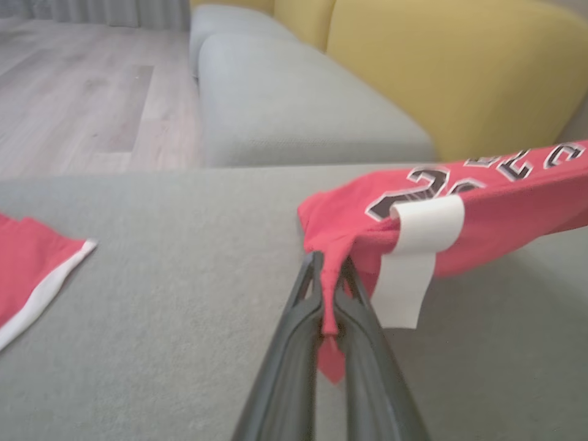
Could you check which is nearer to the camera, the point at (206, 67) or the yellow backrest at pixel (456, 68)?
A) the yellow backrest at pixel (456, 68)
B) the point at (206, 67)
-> A
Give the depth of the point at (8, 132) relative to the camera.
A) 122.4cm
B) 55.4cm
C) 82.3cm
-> A
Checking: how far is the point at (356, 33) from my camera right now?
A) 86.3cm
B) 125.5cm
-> B
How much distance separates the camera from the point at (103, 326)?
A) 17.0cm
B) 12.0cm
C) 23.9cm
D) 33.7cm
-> C
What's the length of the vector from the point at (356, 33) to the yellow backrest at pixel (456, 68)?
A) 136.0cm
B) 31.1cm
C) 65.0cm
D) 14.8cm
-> C
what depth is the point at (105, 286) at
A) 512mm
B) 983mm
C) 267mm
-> C
